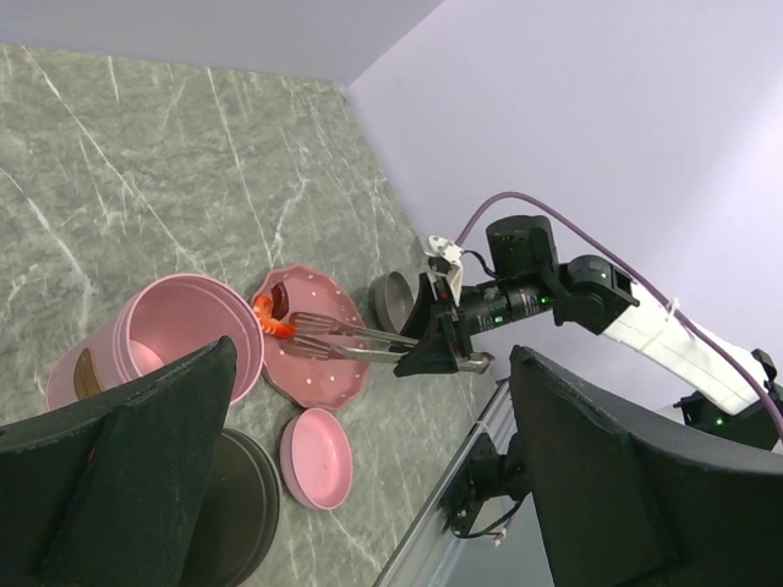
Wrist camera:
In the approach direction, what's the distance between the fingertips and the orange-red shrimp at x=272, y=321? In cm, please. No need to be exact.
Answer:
26 cm from the fingertips.
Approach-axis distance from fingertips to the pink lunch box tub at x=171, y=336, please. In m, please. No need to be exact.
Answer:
Approximately 0.16 m.
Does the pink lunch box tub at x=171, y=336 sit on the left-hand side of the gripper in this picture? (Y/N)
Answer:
Y
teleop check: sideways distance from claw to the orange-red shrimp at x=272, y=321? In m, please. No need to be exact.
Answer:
0.14 m to the left or so.
